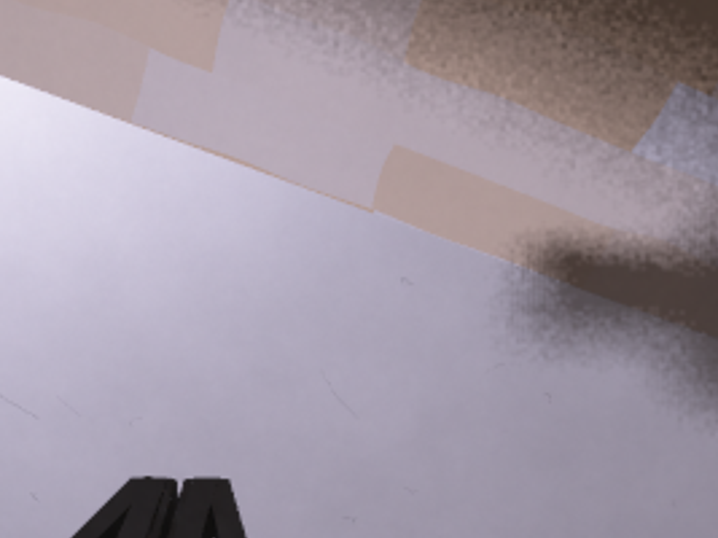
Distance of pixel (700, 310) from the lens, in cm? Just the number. 24.8
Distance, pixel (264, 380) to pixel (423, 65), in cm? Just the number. 11.0
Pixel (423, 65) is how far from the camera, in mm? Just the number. 217
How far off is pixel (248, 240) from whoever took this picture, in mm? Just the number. 239
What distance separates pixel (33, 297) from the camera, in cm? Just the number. 24.7
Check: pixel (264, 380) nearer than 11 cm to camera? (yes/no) no
